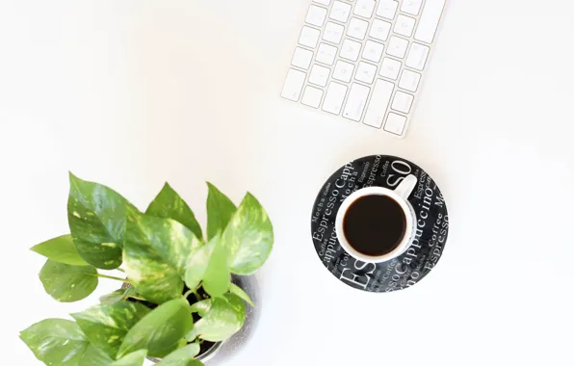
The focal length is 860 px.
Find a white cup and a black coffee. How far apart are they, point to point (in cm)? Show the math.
White cup: at (400, 201), depth ≈ 70.5 cm
Black coffee: at (375, 224), depth ≈ 72.1 cm
Difference across the image ≈ 2.7 cm
Depth difference = 72.1 - 70.5 = 1.6 cm
Total distance = sqrt(difference across the image^2 + depth difference^2) = sqrt(2.7^2 + 1.6^2) = 3.1 cm
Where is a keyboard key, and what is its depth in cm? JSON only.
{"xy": [378, 103], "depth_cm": 76.1}
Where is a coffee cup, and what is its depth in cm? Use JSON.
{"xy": [378, 222], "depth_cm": 72.0}
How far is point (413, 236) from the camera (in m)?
0.719
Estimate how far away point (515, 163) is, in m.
0.749
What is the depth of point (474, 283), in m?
0.747
